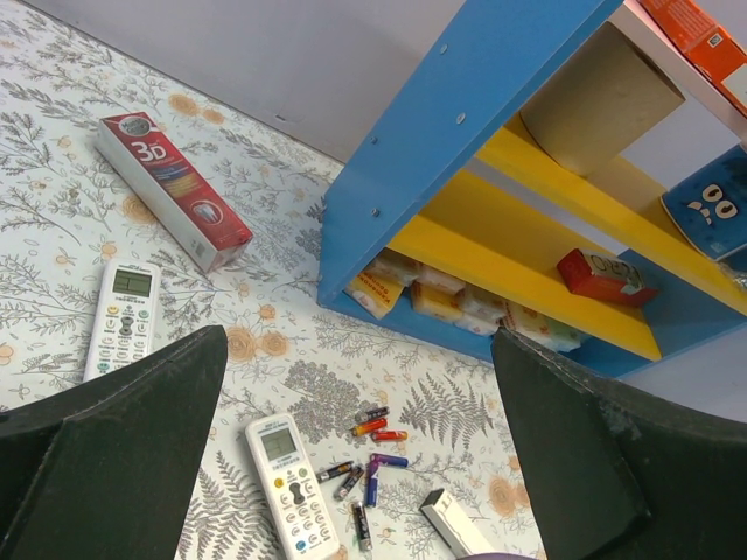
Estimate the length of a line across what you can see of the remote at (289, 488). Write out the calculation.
True span ≈ 4.7 cm
Endpoints: (266, 497), (316, 480)
Span in the image = √((316 − 266)² + (497 − 480)²) = 53 px
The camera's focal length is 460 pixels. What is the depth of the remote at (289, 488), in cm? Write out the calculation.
Depth = focal length × true span ÷ span in the image = 460 × 4.7 ÷ 53 = 40.8 cm
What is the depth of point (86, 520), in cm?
7.6
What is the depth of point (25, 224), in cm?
41.7
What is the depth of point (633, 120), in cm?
42.0
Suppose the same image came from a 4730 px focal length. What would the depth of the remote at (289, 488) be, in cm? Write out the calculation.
Depth = focal length × true span ÷ span in the image = 4730 × 4.7 ÷ 53 = 419.5 cm
